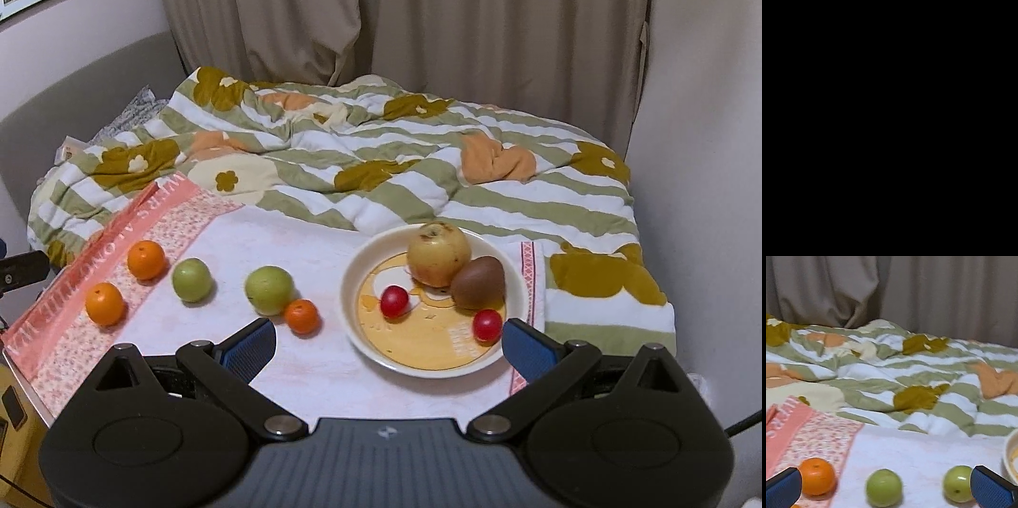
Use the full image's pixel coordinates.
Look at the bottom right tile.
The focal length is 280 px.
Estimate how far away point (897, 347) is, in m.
1.253
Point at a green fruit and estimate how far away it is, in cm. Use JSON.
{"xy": [884, 487], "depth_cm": 36.5}
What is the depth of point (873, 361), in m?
1.173
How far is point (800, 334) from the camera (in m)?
1.159
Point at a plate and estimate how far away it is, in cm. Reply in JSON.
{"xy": [1013, 445], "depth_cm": 46.3}
